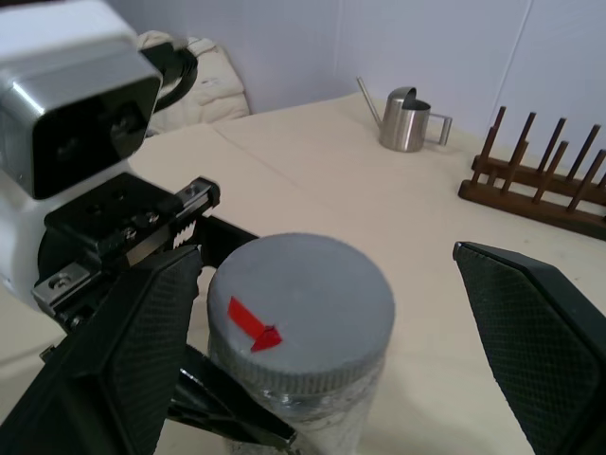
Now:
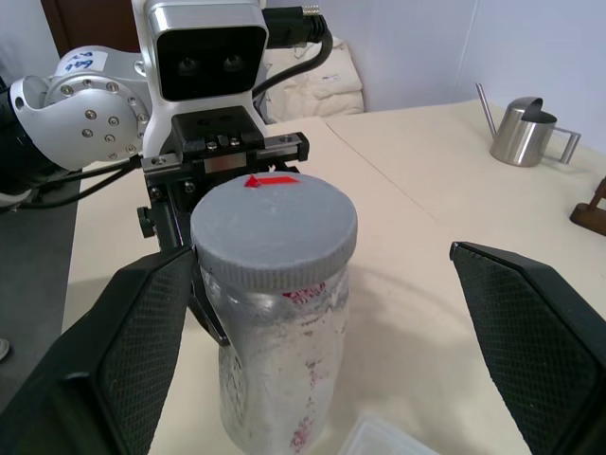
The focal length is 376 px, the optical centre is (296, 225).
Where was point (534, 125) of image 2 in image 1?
[413, 113]
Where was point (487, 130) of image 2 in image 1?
[372, 121]
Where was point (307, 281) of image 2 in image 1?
moved
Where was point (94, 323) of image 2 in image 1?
on the gripper
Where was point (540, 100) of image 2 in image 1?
[414, 90]
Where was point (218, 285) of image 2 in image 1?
moved
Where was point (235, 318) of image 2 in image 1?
moved
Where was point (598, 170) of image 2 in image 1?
[468, 148]
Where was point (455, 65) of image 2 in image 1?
[332, 62]
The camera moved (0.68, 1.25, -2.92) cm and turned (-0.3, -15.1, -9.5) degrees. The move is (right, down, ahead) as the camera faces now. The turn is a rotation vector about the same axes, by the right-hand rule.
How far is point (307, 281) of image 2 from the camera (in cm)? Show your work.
Same point in image 1: it moved, so can't triangulate
Depth by eye: about 10.0 cm
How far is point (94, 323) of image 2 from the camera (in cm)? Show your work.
Same point in image 1: it moves with the camera, so can't triangulate
Depth by eye: about 6.3 cm
